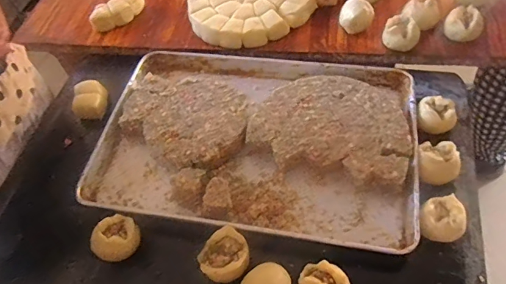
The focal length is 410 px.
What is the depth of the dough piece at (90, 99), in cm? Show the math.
Opposite edges: (89, 79), (89, 119)
True span ≈ 9.0 cm
Apparent span = 119 - 79 = 40 px
Distance from the camera = focal length · true span / apparent span = 410 · 9.0 / 40 = 92.2 cm
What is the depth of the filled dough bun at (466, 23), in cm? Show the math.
Opposite edges: (443, 23), (484, 23)
True span ≈ 8.6 cm
Apparent span = 484 - 443 = 41 px
Distance from the camera = focal length · true span / apparent span = 410 · 8.6 / 41 = 86.0 cm
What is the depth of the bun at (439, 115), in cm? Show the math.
Opposite edges: (417, 115), (457, 115)
True span ≈ 7.6 cm
Apparent span = 457 - 417 = 40 px
Distance from the camera = focal length · true span / apparent span = 410 · 7.6 / 40 = 77.9 cm
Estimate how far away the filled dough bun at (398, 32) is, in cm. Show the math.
Opposite edges: (382, 32), (420, 32)
True span ≈ 8.3 cm
Apparent span = 420 - 382 = 38 px
Distance from the camera = focal length · true span / apparent span = 410 · 8.3 / 38 = 89.6 cm
